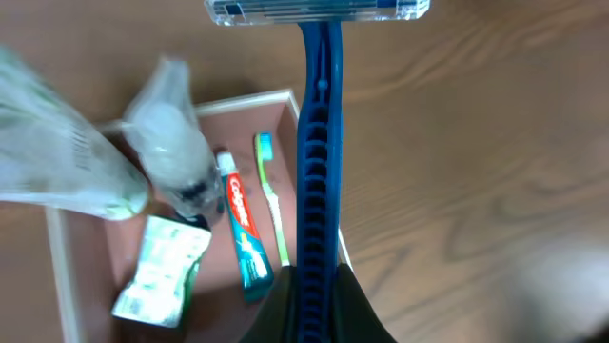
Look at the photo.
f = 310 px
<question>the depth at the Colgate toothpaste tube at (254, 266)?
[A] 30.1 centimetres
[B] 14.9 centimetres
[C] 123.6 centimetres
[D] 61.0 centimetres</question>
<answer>A</answer>
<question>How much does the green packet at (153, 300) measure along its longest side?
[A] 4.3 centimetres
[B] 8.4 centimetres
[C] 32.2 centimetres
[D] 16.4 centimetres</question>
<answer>B</answer>
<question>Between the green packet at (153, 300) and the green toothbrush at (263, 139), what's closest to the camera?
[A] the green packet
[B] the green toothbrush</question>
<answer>A</answer>
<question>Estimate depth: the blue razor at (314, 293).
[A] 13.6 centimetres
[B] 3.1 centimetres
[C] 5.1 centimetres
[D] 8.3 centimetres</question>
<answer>D</answer>
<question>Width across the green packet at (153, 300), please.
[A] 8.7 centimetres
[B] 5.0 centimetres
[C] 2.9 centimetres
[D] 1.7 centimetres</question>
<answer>B</answer>
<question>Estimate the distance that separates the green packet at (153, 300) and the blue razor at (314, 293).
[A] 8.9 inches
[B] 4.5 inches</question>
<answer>A</answer>
